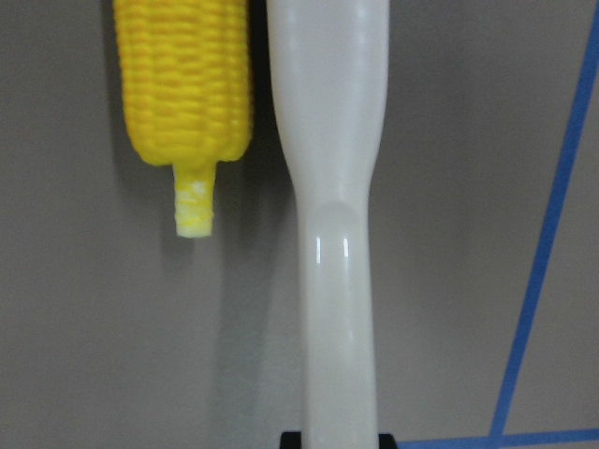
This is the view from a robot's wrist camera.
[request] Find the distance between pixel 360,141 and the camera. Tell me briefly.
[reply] Somewhere near 127 mm.
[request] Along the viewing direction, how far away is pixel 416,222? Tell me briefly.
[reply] Looks like 232 mm.
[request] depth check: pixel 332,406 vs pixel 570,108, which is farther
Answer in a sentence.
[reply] It would be pixel 570,108.
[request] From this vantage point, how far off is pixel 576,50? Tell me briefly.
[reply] 223 mm from the camera.
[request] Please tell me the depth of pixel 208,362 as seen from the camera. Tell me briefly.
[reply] About 230 mm.
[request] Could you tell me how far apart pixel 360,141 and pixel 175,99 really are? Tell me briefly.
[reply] approx 73 mm
